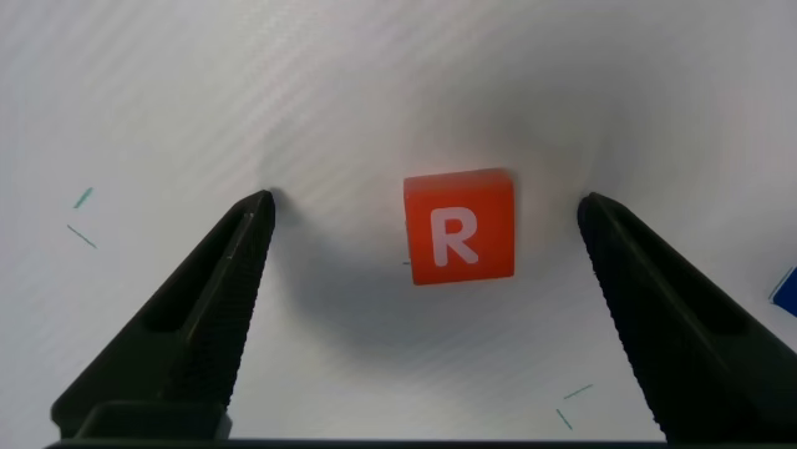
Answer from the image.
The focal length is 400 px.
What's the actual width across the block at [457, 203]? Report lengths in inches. 1.1 in.
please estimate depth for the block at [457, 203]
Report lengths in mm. 106 mm.
